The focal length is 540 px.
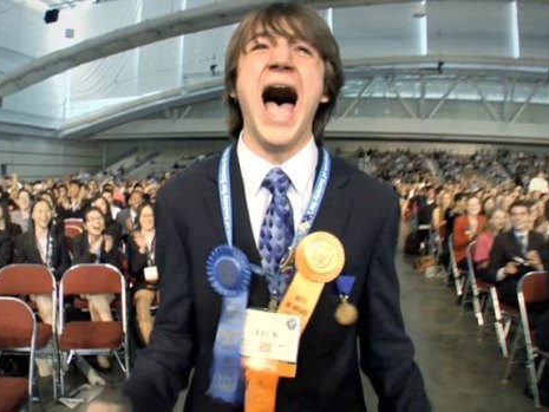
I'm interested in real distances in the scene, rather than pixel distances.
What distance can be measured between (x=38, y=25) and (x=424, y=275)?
82.8 ft

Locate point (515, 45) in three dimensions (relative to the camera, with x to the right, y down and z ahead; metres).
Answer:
(11.35, -7.58, 26.06)

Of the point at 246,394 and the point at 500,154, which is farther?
the point at 500,154

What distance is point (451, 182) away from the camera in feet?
81.0

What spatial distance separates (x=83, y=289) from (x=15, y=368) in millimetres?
926

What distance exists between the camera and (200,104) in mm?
35520

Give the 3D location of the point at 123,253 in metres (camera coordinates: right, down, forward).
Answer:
(-1.61, 0.50, 5.76)

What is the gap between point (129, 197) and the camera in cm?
1105

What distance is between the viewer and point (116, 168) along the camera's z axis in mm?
38072

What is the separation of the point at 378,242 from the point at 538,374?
156 inches

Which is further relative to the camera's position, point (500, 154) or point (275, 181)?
point (500, 154)

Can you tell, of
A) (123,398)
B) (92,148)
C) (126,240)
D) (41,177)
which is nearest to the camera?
(123,398)

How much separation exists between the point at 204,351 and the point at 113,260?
460 cm

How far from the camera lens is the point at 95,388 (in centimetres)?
444

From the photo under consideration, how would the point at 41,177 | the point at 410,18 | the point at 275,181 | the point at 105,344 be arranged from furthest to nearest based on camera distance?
1. the point at 41,177
2. the point at 410,18
3. the point at 105,344
4. the point at 275,181

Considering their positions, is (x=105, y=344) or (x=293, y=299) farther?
(x=105, y=344)

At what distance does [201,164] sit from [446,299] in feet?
24.1

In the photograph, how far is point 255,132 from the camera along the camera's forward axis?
118 centimetres

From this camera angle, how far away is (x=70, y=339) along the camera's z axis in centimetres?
415

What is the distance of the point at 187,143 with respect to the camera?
3848 centimetres

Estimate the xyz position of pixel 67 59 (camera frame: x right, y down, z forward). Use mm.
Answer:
(-8789, -6226, 22890)

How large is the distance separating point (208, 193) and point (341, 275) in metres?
0.34

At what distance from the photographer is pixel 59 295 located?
4.62 metres
